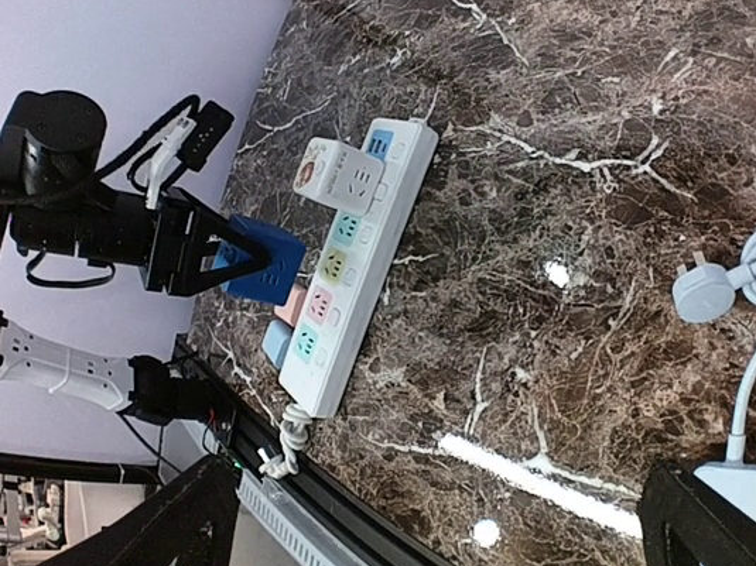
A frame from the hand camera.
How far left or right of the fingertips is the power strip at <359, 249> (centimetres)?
left 7.5
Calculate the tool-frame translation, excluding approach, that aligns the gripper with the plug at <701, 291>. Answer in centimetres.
right 14.5, down 3.9
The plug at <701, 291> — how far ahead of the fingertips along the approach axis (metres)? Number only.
0.146
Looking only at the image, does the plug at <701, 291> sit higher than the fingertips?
yes
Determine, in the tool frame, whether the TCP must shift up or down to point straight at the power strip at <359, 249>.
down
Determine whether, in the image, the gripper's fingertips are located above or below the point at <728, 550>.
above
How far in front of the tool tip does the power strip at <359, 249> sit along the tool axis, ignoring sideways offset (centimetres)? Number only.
34.0
